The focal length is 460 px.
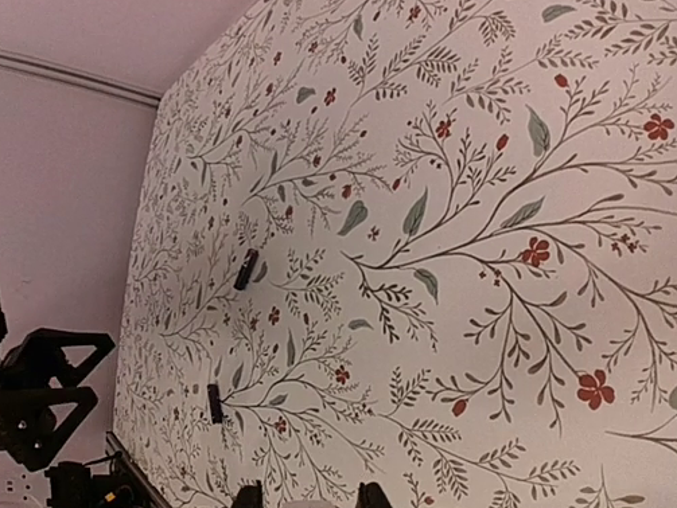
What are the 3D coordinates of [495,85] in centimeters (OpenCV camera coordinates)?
(9.7, -10.2, 25.7)

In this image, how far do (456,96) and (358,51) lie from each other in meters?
0.13

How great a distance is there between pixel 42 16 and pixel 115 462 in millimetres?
825

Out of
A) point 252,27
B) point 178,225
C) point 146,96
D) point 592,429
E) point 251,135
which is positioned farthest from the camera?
point 146,96

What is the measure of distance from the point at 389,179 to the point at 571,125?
0.14 metres

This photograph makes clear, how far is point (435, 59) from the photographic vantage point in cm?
30.0

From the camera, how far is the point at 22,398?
10.63 inches

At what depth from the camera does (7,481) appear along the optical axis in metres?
0.49

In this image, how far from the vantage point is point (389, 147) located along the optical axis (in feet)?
1.06

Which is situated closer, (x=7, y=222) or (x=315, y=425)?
(x=315, y=425)

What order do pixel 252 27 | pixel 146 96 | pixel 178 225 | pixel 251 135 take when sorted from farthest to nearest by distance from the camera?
pixel 146 96, pixel 178 225, pixel 252 27, pixel 251 135

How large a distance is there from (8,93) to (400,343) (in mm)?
922

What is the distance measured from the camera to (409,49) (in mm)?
321

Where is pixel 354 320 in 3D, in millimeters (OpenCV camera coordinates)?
(11, 47, 320)

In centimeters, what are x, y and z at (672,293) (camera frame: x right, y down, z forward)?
(14.6, 1.6, 16.5)

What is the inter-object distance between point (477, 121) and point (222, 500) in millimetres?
422

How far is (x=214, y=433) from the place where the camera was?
45.1cm

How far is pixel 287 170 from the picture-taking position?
0.43 meters

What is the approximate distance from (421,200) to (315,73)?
20.4cm

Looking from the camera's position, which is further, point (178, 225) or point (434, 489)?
point (178, 225)

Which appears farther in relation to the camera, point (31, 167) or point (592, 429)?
point (31, 167)

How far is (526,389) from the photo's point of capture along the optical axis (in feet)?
0.70

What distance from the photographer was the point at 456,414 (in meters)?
0.24
